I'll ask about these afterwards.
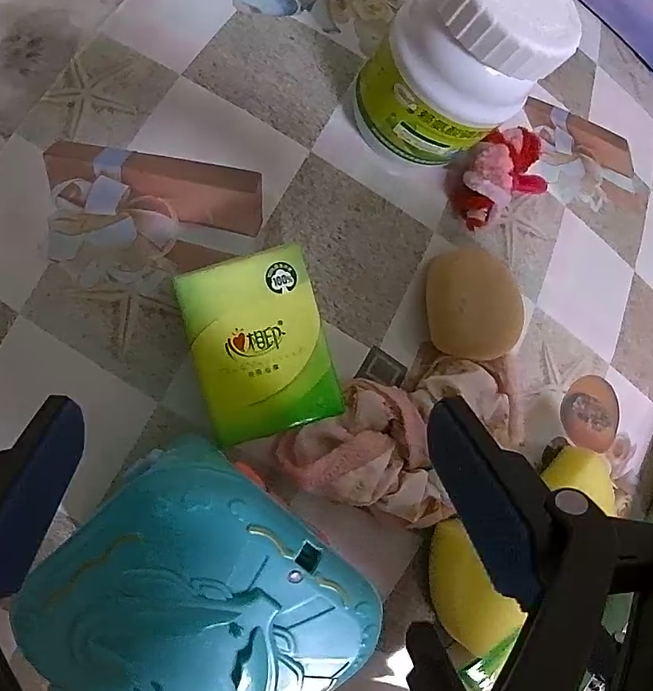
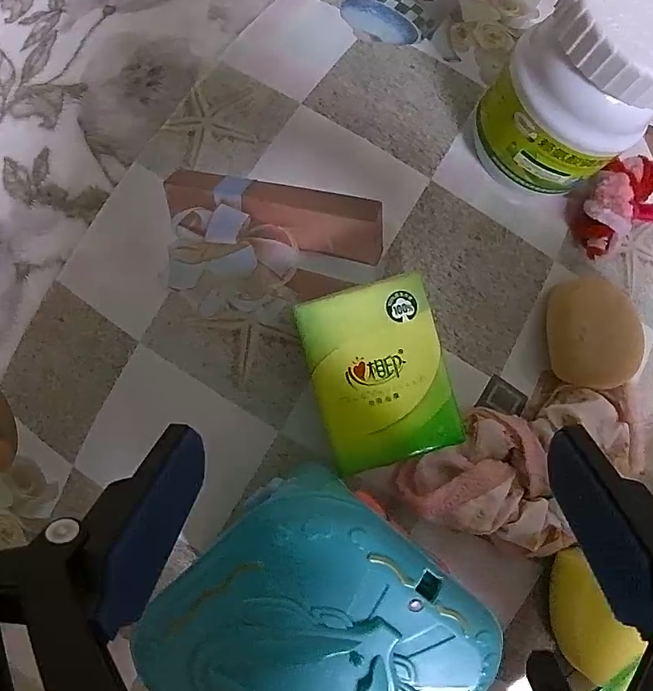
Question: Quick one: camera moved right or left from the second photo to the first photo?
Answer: Right.

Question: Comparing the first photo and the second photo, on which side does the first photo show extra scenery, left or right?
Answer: Right.

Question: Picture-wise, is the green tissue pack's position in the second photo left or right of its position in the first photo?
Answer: Right.

